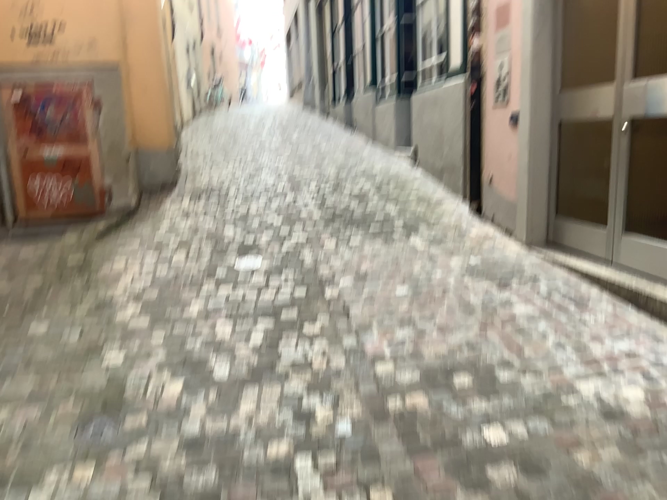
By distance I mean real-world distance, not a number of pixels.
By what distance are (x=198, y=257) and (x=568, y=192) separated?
9.82ft

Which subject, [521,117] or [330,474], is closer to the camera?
[330,474]

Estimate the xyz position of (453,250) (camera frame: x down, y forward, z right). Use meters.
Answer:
(0.00, 4.19, 0.94)

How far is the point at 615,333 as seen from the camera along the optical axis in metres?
2.79

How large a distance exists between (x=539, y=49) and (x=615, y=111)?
0.86 m

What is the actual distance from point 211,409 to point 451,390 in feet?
3.28

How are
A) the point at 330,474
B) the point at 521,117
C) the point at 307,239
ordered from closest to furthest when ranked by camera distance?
the point at 330,474 < the point at 521,117 < the point at 307,239

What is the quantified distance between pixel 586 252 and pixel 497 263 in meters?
0.57

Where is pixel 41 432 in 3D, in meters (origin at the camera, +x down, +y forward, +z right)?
(0.69, 2.12, -1.09)

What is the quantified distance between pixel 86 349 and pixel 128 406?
0.62 meters

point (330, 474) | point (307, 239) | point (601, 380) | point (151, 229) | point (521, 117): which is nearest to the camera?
point (330, 474)

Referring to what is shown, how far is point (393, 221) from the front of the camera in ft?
16.2

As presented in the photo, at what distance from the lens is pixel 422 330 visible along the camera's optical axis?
2.92m

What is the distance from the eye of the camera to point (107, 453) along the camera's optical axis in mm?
2004

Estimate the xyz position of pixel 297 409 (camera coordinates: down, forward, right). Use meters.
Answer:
(0.64, 2.26, -0.13)

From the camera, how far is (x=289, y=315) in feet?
10.4

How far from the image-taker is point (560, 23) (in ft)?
12.6

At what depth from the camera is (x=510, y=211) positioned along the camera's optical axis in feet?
14.3

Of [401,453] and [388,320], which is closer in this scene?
[401,453]

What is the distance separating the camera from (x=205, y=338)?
2.87 m

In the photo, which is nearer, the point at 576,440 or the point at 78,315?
the point at 576,440

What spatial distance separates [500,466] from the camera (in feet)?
6.20

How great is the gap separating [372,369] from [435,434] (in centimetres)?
54
